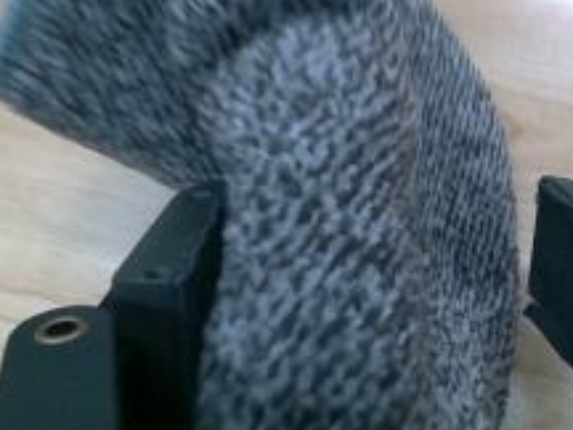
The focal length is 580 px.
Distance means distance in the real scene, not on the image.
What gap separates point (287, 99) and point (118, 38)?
3.4 centimetres

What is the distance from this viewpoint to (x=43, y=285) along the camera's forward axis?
0.14m

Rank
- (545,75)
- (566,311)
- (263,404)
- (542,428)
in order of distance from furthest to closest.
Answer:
(545,75)
(542,428)
(566,311)
(263,404)

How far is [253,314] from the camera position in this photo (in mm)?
69

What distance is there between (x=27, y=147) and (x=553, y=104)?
14.0 centimetres

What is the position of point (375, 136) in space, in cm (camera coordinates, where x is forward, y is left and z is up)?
(7.2, -1.1, 1.0)

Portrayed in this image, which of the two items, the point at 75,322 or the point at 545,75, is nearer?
the point at 75,322

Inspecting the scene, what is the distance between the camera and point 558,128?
0.13 metres

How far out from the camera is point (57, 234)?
150 mm

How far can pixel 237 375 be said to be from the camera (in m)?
0.07

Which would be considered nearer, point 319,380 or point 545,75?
point 319,380

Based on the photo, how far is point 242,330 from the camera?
69 millimetres

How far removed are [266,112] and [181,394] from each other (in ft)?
0.12

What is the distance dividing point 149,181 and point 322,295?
3.70 inches

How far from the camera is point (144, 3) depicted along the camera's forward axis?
8.6 cm

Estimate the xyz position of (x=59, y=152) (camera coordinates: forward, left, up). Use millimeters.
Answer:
(162, 61, 17)

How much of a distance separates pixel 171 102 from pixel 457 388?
6.0cm

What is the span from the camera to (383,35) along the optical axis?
0.240ft

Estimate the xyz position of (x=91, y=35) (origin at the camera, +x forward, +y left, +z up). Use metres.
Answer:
(0.093, 0.031, 0.028)

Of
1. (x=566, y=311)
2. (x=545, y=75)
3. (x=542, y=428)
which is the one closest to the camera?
(x=566, y=311)

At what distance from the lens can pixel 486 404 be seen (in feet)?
0.26

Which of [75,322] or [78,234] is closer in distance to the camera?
[75,322]
